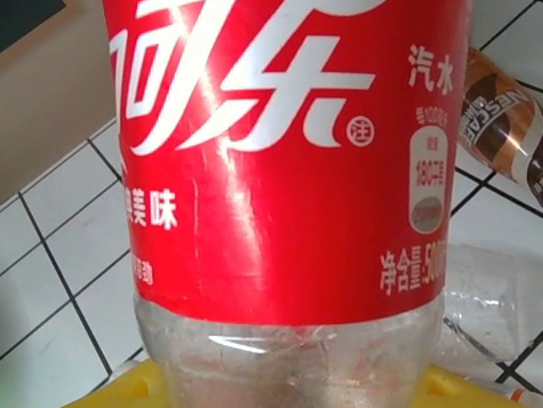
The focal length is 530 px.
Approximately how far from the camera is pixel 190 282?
66 mm

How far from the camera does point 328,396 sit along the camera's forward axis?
0.063m

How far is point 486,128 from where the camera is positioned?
1.164ft

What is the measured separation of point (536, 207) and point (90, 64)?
0.545m

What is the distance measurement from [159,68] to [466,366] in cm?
30.1

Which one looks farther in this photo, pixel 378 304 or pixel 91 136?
pixel 91 136

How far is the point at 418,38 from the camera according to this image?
6.4 cm

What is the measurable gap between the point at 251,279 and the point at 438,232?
28 mm

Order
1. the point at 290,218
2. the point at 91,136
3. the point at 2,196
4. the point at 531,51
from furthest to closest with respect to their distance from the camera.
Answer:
1. the point at 2,196
2. the point at 91,136
3. the point at 531,51
4. the point at 290,218

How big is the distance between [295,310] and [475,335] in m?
0.292

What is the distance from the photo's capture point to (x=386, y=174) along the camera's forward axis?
2.52 inches

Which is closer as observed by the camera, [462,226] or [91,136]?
[462,226]

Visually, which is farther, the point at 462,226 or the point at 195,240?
the point at 462,226

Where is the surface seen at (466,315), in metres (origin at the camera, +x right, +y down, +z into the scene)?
(0.122, 0.070, 0.329)

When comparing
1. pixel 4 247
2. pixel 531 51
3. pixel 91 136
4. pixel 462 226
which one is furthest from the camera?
pixel 91 136

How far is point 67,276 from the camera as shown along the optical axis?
1.621ft

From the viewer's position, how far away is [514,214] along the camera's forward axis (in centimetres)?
36.2

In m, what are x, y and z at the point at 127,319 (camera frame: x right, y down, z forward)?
(-0.119, 0.095, 0.434)

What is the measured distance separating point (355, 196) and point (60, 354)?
0.437 meters

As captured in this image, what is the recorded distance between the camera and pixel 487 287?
0.336m

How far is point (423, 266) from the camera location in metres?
0.071

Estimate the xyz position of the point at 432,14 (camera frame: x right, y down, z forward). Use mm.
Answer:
(20, -24, 65)

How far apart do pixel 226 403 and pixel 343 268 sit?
22 mm
